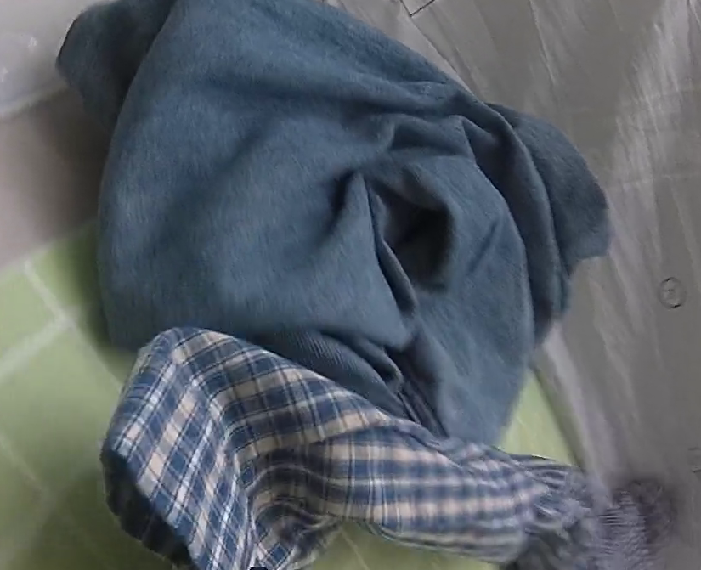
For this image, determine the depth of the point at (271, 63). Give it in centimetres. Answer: 23.2 cm
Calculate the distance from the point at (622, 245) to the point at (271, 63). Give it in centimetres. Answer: 46.0 cm
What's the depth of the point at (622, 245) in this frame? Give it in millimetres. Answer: 586 mm
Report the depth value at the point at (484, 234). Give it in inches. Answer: 12.6 in
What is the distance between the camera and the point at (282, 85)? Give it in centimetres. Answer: 23.9 cm
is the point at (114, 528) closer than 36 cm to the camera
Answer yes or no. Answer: Yes
